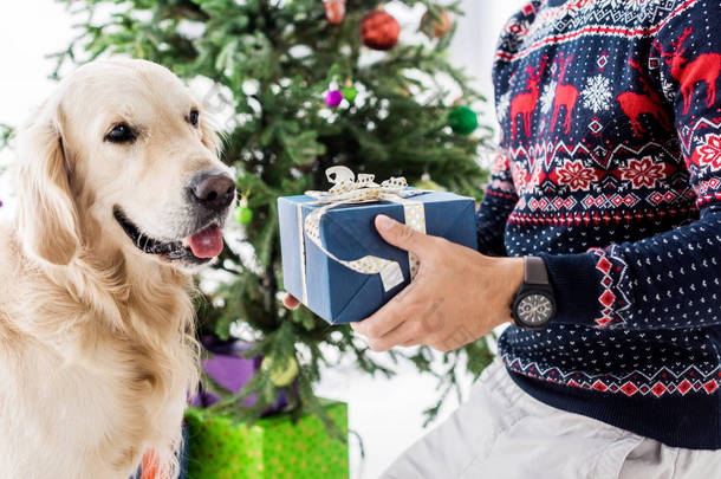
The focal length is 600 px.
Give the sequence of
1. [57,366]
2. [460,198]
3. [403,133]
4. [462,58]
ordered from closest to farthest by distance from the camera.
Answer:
[460,198]
[57,366]
[403,133]
[462,58]

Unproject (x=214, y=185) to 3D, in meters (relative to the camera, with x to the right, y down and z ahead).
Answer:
(-0.26, -0.10, 1.07)

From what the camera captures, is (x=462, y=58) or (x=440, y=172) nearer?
(x=440, y=172)

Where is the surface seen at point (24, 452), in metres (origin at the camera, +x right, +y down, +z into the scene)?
(-0.56, 0.36, 1.00)

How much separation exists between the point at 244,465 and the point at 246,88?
1.22 meters

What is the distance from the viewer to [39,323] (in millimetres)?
1056

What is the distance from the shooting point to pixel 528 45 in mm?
1193

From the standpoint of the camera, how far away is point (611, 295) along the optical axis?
2.54ft

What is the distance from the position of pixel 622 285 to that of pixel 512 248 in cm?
38

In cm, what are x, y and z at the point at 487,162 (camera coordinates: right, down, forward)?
(47, -28, 221)

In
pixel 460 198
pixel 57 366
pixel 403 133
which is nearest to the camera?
pixel 460 198

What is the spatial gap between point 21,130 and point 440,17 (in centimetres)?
140

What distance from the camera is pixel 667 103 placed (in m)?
0.93

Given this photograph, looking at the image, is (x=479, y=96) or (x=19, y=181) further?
(x=479, y=96)

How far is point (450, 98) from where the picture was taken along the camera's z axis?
227 cm

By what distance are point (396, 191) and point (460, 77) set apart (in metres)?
1.29

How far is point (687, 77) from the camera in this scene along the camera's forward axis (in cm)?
83

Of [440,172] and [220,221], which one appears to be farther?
[440,172]

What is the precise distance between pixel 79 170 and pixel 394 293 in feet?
2.32

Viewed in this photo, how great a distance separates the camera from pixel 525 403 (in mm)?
1096

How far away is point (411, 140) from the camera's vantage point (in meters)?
1.86

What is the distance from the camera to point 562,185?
40.6 inches

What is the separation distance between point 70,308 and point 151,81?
46 centimetres
